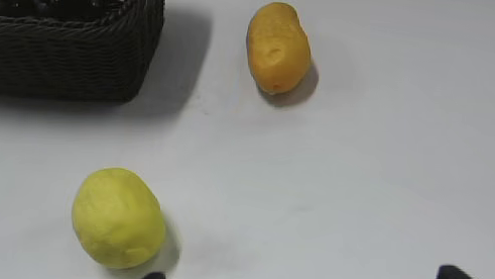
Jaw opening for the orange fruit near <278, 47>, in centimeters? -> My estimate is 6.2 cm.
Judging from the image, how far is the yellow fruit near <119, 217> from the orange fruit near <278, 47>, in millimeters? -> It's about 233 mm.
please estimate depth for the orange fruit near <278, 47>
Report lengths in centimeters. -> About 48.3 cm.
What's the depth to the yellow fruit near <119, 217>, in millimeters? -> That's 356 mm.
